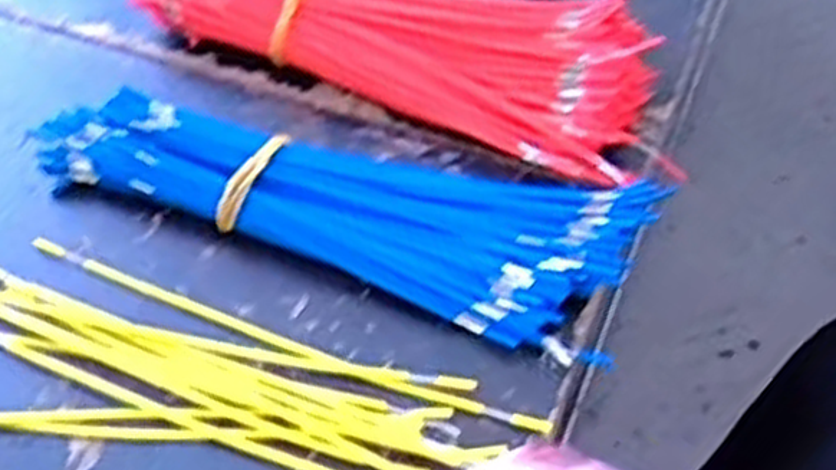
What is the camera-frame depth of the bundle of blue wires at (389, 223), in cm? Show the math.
Edges: (35, 159), (627, 268)
True span across the view ≈ 25.7 cm
Span in pixels = sqrt((627 - 35)^2 + (268 - 159)^2) = 602 px
Focal length ≈ 1110 px
Distance = focal length * true span / span in pixels = 1110 * 25.7 / 602 = 47.4 cm
